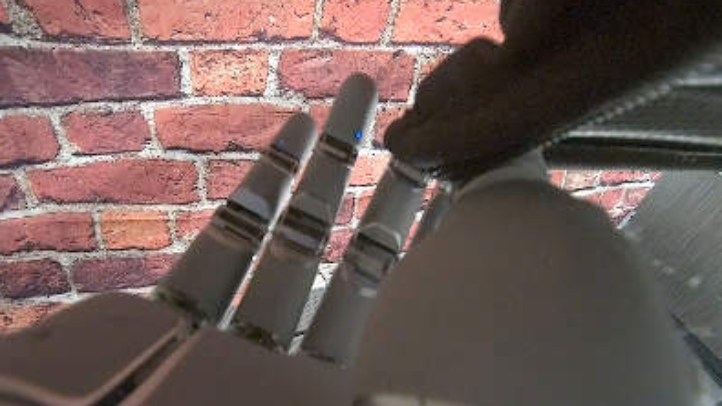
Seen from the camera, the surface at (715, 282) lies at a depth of 162.8 centimetres.
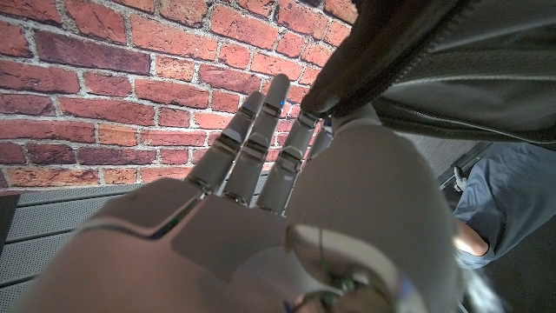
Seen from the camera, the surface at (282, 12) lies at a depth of 51.6 centimetres.
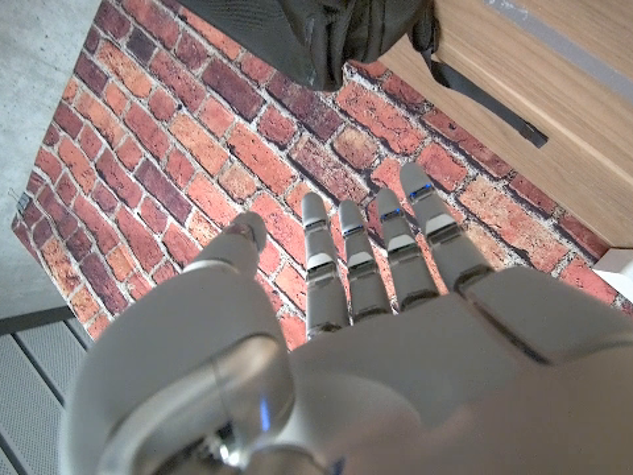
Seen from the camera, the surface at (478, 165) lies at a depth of 51.0 centimetres.
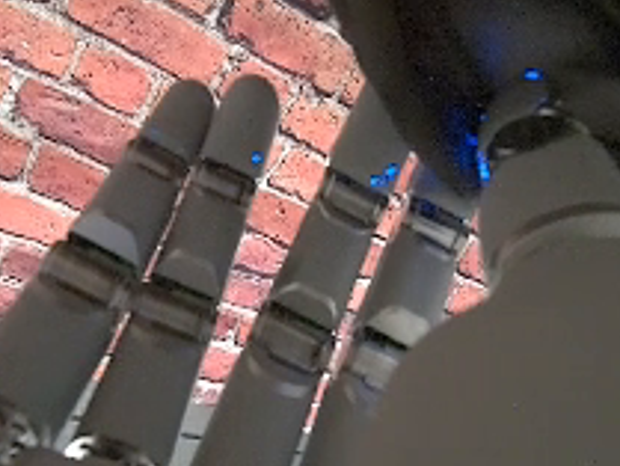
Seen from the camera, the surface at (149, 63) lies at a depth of 80.5 centimetres.
